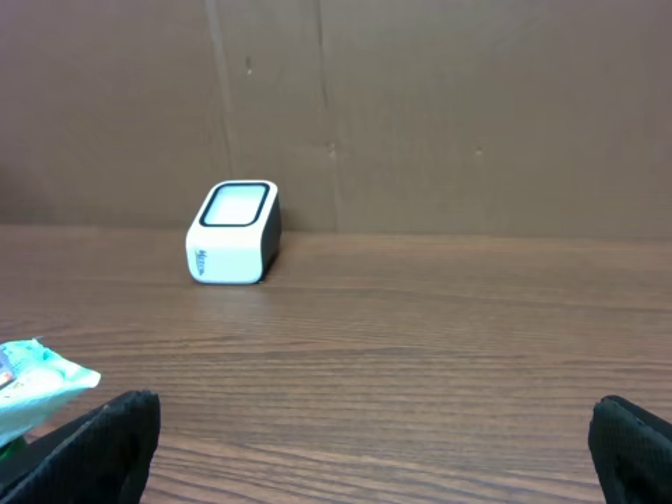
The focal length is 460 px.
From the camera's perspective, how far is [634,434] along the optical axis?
0.074 metres

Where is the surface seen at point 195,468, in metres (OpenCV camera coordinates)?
(-0.093, 0.144, 0.310)

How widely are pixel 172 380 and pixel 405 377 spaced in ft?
0.642

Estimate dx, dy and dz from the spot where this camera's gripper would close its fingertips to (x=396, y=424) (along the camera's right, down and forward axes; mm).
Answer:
(37, 91, 232)

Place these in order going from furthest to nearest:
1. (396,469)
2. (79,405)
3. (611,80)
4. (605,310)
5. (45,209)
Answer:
(45,209), (611,80), (605,310), (79,405), (396,469)

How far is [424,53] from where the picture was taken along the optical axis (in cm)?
53.3

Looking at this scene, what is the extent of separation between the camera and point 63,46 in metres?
0.651

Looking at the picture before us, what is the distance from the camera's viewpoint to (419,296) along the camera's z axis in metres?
0.484

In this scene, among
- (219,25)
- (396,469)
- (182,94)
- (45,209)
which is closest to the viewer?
(396,469)

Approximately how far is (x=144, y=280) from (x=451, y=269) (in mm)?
371

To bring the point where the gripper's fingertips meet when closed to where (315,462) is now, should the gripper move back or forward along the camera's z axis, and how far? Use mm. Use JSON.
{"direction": "forward", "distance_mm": 210}

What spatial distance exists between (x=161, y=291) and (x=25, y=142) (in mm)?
400

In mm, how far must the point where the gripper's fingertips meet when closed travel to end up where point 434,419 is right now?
257

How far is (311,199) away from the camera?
2.139ft

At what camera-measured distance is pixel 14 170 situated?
76.5cm

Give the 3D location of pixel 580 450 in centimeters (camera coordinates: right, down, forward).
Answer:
(16.4, 13.3, 29.0)

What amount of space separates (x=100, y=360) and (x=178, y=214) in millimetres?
331

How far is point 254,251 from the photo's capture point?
20.39 inches

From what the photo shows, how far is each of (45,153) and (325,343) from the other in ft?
1.924

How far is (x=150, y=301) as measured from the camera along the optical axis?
52.3 cm

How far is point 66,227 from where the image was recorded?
0.769 metres

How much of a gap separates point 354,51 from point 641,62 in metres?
0.329

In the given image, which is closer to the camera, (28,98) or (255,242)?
(255,242)

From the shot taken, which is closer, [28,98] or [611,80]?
[611,80]

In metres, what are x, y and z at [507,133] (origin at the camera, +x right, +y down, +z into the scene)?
(0.213, -0.147, 0.546)

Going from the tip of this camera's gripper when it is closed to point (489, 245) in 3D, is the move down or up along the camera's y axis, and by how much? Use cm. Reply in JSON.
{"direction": "up", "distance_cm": 4.3}

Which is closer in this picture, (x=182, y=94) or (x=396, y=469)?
(x=396, y=469)
